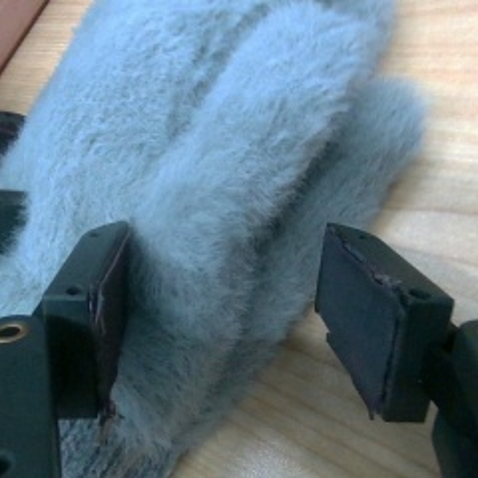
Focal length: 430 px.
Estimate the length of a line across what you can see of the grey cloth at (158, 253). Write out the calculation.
Real size: about 10.1 cm
Edges: (16, 142), (275, 345)
Size in pixels = sqrt((275 - 16)^2 + (345 - 142)^2) = 329 px
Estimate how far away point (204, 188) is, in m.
0.094
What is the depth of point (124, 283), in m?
0.091
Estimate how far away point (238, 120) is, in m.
0.097
